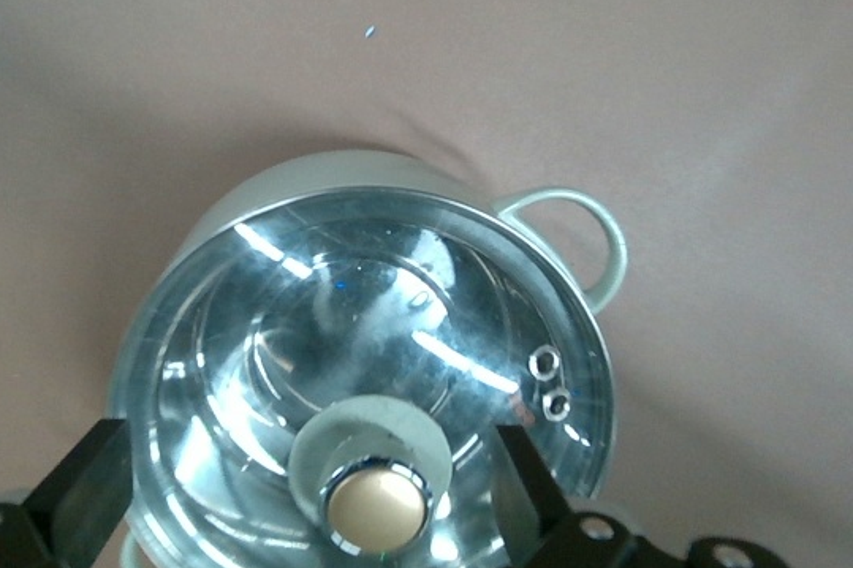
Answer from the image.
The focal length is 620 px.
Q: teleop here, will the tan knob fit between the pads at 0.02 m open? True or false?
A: false
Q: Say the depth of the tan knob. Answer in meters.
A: about 0.232 m
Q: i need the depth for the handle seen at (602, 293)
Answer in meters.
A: about 0.298 m
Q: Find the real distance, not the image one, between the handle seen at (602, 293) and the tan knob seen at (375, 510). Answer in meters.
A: about 0.151 m
